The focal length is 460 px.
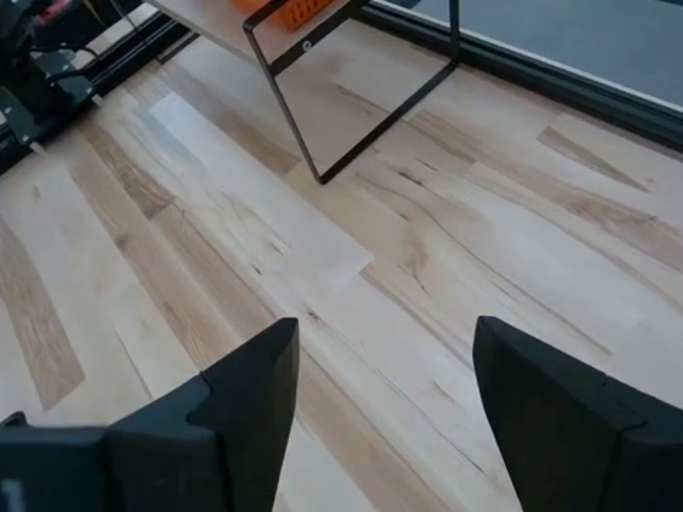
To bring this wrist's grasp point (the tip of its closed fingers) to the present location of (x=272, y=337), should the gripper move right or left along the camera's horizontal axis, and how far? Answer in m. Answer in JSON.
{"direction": "left", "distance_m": 0.025}

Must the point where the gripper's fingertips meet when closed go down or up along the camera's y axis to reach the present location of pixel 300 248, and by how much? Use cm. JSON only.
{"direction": "up", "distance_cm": 2.6}

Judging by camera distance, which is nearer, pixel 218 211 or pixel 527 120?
pixel 527 120

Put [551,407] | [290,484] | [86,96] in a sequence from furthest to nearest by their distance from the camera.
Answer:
[86,96], [290,484], [551,407]

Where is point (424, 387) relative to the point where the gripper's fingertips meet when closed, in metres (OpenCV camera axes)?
(0.048, 0.075, 0.220)

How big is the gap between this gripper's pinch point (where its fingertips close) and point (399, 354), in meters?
0.247

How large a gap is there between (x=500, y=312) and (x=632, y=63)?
160.1cm

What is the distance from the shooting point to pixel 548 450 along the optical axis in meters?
0.074

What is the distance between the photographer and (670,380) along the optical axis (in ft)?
0.944

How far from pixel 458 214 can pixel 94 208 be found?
1.388 feet

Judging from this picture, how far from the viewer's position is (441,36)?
50.7 centimetres

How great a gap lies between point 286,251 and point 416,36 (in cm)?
30.0

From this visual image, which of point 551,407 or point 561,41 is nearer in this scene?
point 551,407

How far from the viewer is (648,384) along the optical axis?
0.953 feet

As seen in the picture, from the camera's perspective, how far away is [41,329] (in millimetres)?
471

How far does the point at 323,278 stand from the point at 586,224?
216 millimetres

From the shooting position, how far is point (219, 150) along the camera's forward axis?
54.0cm

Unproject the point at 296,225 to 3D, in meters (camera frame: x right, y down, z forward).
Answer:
(-0.043, -0.029, 0.445)

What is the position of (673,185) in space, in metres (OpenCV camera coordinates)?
(0.257, -0.055, 0.353)

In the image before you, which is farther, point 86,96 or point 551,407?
point 86,96

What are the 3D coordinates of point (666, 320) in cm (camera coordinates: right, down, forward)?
(21.8, 4.3, 30.7)

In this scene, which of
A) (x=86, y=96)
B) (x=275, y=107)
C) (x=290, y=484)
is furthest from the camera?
(x=86, y=96)

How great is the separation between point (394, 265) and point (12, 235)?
489mm

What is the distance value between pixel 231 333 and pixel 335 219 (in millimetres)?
139

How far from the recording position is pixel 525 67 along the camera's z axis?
0.446 metres

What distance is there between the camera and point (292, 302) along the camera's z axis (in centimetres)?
40.0

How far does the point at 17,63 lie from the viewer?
598mm
